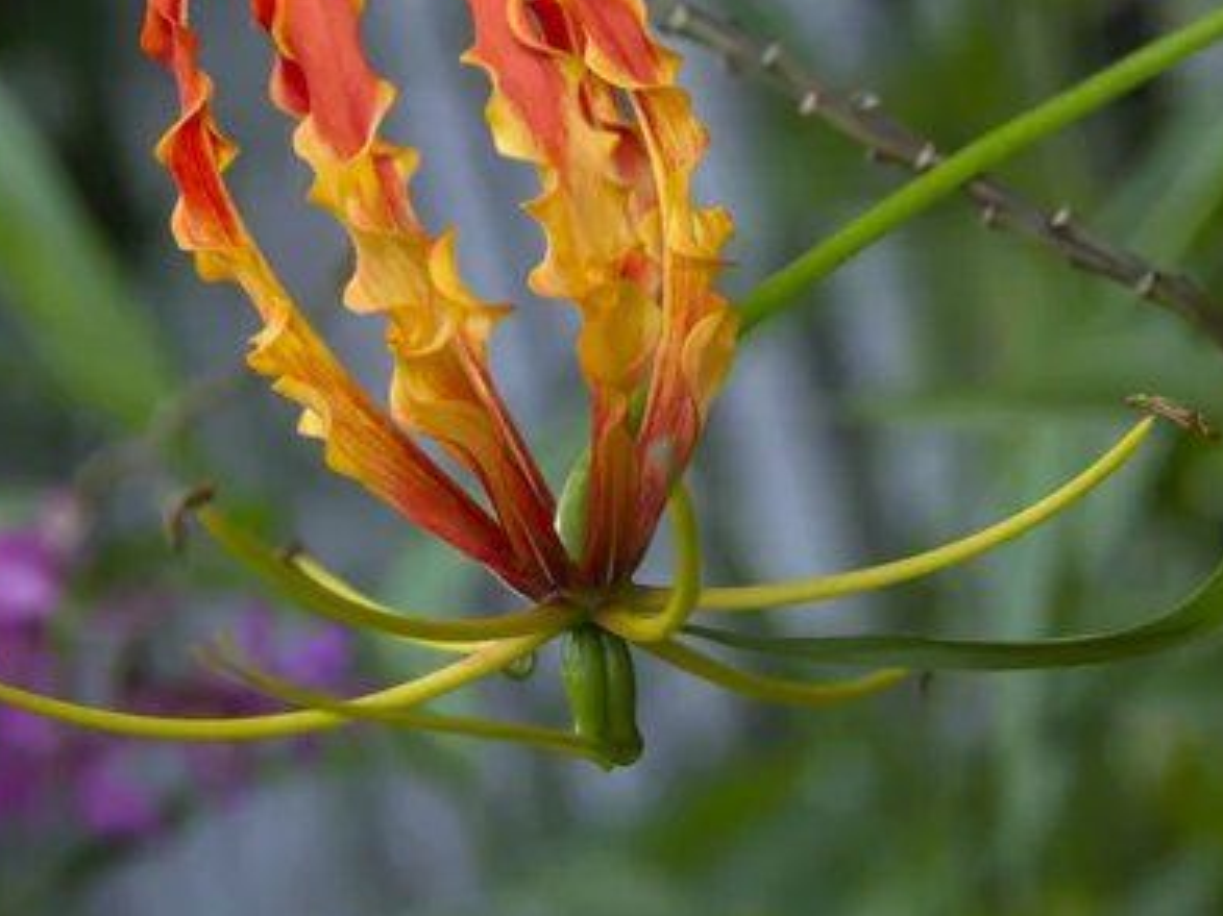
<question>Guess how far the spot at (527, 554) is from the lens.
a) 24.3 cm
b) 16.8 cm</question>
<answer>a</answer>
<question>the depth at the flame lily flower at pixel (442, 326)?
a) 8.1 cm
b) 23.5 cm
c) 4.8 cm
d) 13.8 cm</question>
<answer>b</answer>
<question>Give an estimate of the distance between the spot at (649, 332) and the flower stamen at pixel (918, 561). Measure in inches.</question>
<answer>1.0 in</answer>
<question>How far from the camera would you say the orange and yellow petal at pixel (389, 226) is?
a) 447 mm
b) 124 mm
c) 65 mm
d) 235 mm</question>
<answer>d</answer>
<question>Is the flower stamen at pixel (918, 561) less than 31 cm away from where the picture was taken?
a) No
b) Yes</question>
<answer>b</answer>
